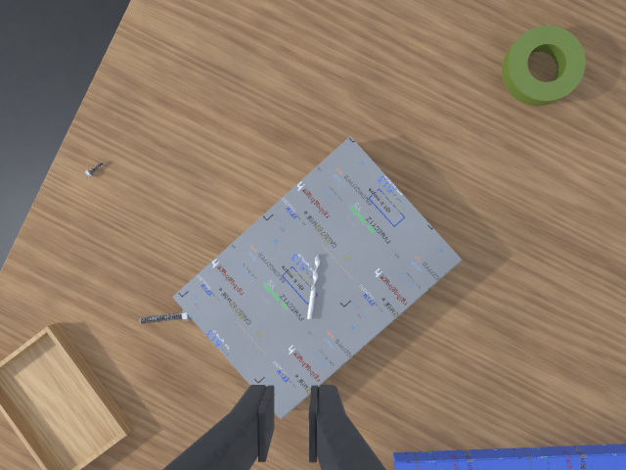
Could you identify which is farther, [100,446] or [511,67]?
[100,446]

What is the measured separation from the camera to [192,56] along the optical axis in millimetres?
469

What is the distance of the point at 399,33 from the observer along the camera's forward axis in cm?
46.0

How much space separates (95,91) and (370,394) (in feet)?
1.218

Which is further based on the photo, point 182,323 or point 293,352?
point 182,323

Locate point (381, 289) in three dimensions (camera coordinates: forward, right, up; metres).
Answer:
(0.438, 0.058, -0.046)

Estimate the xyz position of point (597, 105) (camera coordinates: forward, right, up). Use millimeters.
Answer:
(452, 248, 113)

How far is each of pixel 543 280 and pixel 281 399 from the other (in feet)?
0.825

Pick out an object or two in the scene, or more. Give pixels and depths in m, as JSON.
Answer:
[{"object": "bolt", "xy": [165, 317], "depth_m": 0.466}, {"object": "tray", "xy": [58, 402], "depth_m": 0.475}, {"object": "book", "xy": [351, 281], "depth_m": 0.439}]

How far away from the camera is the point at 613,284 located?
17.84 inches

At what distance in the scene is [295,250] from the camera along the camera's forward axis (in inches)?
17.35

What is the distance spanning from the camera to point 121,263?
47.4 cm

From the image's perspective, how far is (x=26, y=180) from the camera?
1363 mm

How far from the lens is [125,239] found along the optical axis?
18.66 inches

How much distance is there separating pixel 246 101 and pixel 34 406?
0.341 metres

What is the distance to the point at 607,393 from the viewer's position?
45.4 cm

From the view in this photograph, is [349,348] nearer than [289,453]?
Yes

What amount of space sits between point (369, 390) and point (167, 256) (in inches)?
8.62
